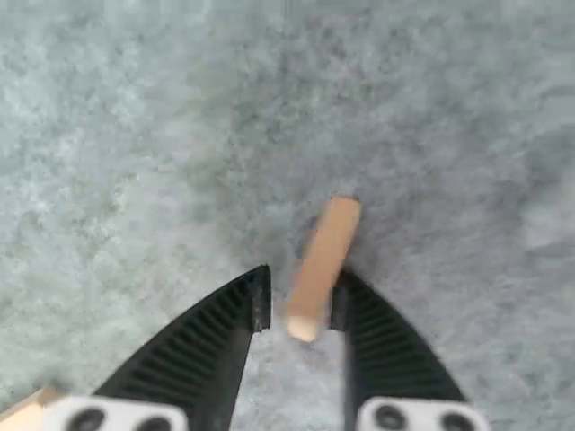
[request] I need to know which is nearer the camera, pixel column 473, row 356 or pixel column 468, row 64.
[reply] Pixel column 468, row 64
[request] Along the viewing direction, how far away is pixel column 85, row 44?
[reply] About 0.103 m
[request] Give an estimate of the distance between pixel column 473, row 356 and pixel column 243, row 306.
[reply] About 0.073 m
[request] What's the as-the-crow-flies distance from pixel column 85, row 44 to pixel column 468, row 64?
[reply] About 0.094 m
